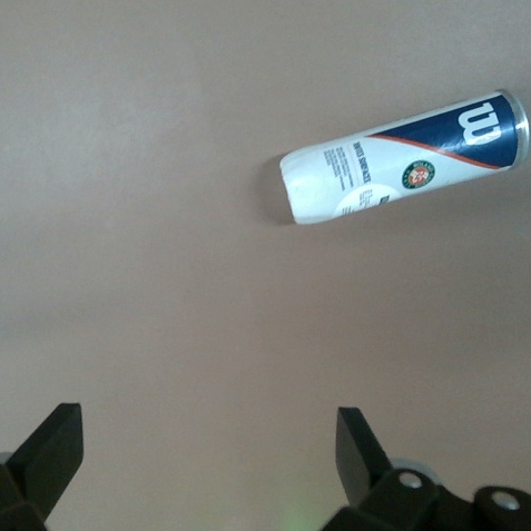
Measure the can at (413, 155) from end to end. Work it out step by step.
Real span ≈ 21.5 cm
Endpoints: (288, 193), (528, 122)
Span in pixels = √((528 - 288)² + (193 - 122)²) = 250 px
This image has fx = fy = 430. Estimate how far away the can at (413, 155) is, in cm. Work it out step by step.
Depth = focal length × real span / span in pixels = 430 × 21.5 / 250 = 37.0 cm
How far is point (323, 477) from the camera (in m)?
0.583
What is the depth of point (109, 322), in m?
0.531
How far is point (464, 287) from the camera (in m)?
0.491
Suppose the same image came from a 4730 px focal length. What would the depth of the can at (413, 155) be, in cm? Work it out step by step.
Depth = focal length × real span / span in pixels = 4730 × 21.5 / 250 = 406.8 cm
